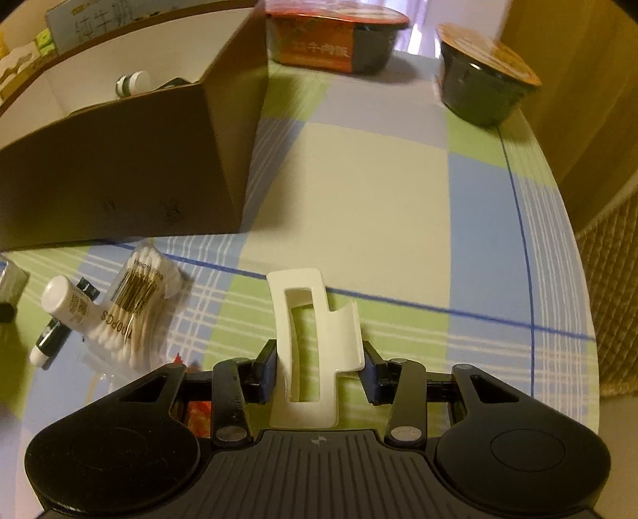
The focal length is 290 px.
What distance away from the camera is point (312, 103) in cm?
28.4

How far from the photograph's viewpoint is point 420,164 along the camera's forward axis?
0.806 feet

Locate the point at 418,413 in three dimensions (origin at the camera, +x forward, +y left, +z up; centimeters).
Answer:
(6.5, -2.5, -3.4)

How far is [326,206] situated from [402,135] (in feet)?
0.412

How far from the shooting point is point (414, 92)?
0.311 m

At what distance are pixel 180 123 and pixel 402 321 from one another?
0.168 m

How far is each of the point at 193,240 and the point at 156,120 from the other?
0.102 meters

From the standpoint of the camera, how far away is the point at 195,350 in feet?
0.552

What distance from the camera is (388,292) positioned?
18.9 cm

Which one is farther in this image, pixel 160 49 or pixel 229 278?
pixel 160 49

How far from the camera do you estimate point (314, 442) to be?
56 mm

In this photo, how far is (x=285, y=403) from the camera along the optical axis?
0.123m

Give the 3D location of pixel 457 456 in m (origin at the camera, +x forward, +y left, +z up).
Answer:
(0.047, -0.028, -0.036)

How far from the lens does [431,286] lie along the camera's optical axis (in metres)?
0.192

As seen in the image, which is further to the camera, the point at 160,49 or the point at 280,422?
the point at 160,49

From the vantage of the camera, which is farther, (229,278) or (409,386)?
(229,278)

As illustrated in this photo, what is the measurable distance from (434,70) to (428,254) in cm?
35.5

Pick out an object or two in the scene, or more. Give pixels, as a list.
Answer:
- white plastic clip (315, 343)
